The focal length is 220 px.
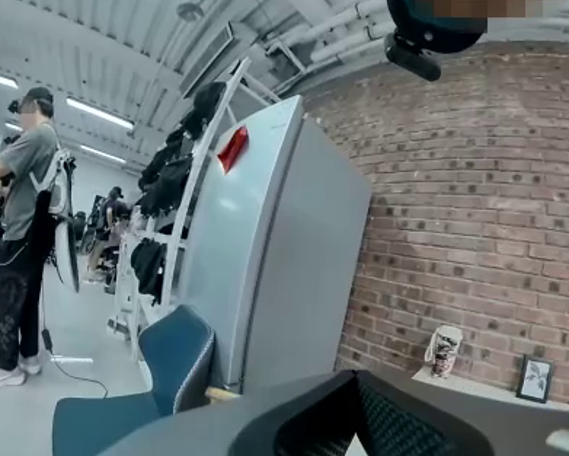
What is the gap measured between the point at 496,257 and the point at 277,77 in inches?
78.71

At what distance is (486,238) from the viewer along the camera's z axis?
0.566 m

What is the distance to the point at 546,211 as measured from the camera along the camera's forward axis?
41.8 centimetres

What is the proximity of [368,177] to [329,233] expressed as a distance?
482 millimetres

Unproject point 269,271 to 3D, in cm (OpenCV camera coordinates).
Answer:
(-4.1, 11.6, 59.6)

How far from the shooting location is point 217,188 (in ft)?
2.602

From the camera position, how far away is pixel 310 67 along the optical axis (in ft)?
4.888

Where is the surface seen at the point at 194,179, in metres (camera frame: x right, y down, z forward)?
(-0.379, -0.203, 0.949)

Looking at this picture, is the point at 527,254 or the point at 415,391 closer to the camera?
the point at 415,391

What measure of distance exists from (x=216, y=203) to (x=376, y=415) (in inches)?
30.39

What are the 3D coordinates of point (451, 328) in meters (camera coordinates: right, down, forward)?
(0.520, 0.313, 0.512)

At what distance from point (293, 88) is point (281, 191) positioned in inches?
70.54

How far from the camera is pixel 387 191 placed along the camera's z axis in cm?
94.0

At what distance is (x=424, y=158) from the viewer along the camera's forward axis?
84.5cm

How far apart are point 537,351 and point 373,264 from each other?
728mm

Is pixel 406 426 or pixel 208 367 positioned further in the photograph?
pixel 208 367

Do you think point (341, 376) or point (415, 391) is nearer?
point (415, 391)

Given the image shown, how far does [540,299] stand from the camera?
367 millimetres

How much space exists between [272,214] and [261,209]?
0.157 feet

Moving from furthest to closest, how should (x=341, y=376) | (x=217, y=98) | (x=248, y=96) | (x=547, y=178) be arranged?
(x=248, y=96)
(x=217, y=98)
(x=547, y=178)
(x=341, y=376)

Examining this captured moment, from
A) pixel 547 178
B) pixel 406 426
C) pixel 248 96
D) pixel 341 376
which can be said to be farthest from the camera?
pixel 248 96

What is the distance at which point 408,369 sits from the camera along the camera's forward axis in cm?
63.7

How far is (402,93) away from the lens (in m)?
1.041
